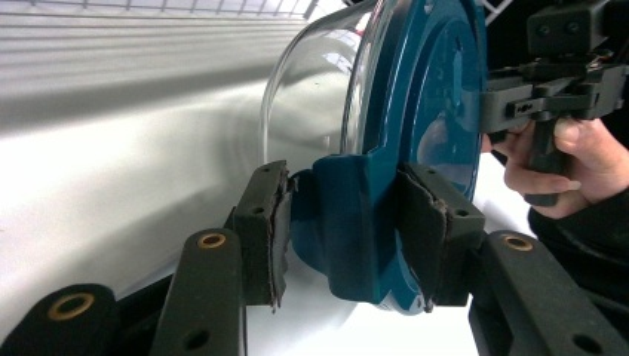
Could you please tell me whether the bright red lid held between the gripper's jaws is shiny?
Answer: The lid between the jaws is blue rather than red, and it does look shiny.
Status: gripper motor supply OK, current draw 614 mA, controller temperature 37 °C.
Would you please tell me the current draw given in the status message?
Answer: 614 mA
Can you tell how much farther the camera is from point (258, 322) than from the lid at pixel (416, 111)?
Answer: Roughly 4.9 cm.
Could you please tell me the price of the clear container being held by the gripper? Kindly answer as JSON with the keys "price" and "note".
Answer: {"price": null, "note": "The price can't be told from the photo."}
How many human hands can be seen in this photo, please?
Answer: One human hand can be seen.
